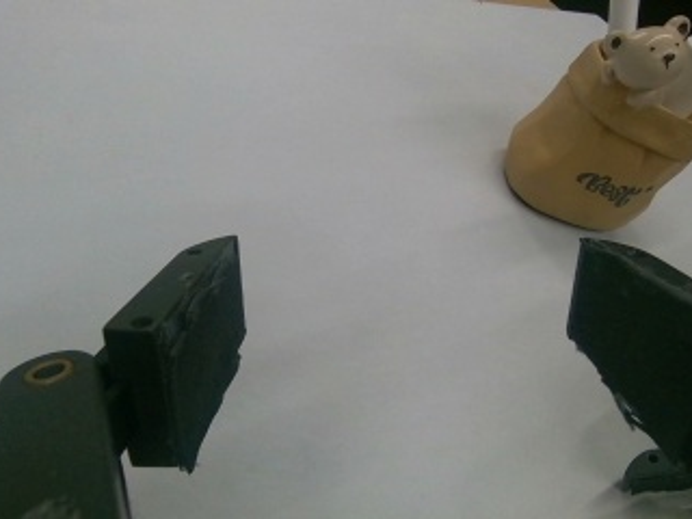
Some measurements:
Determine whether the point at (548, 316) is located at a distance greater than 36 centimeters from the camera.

no

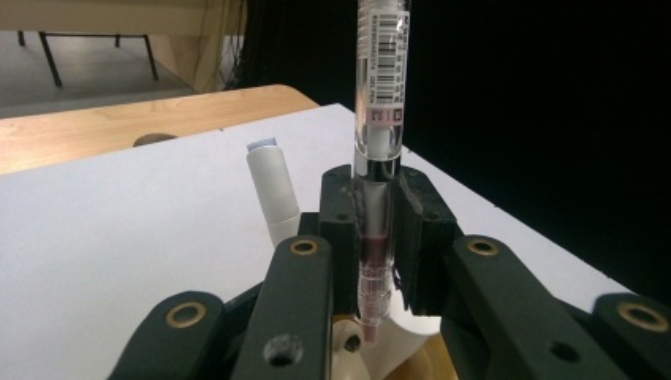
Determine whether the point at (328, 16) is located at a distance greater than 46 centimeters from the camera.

yes

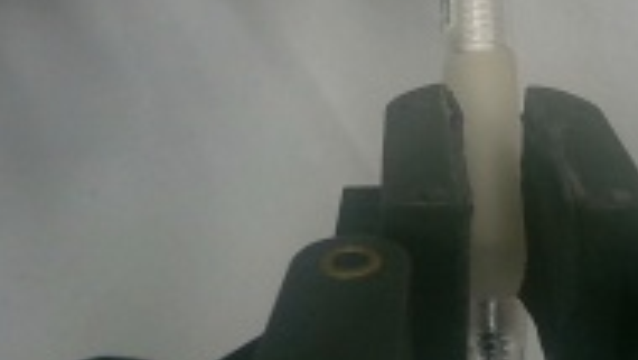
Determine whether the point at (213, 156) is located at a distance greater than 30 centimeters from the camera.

no

